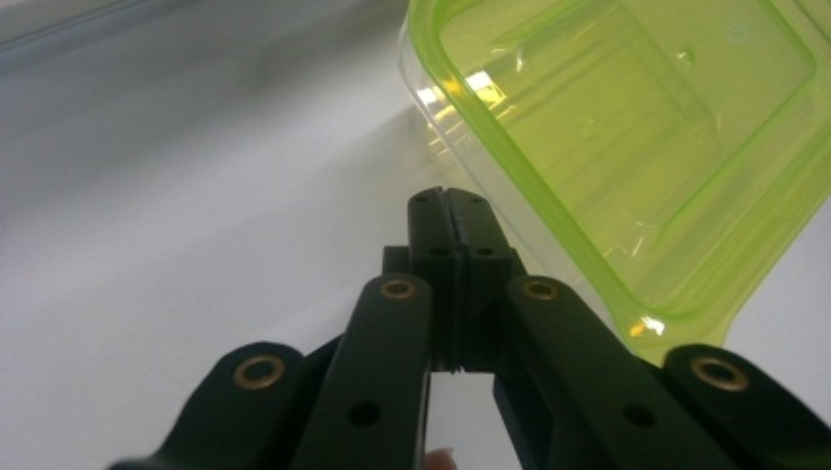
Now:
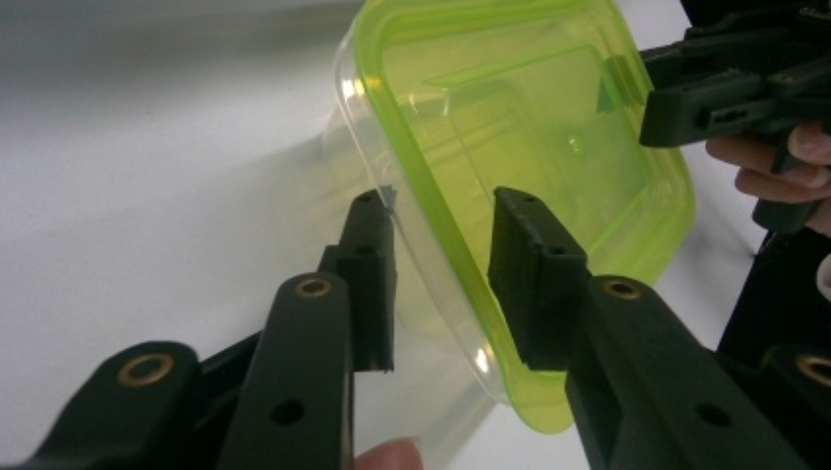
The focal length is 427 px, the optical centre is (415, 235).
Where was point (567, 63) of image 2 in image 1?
out of view
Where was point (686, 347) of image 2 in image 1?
on the gripper
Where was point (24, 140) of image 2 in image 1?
[239, 139]
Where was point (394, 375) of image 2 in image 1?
hidden
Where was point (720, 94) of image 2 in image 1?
out of view
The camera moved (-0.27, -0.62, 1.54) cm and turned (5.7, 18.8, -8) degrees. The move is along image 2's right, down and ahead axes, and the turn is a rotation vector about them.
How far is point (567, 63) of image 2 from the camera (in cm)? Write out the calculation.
Same point in image 1: out of view, so can't triangulate
Depth by eye ≈ 17.5 cm
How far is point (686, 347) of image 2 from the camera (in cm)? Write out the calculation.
Same point in image 1: it moves with the camera, so can't triangulate
Depth by eye ≈ 6.2 cm
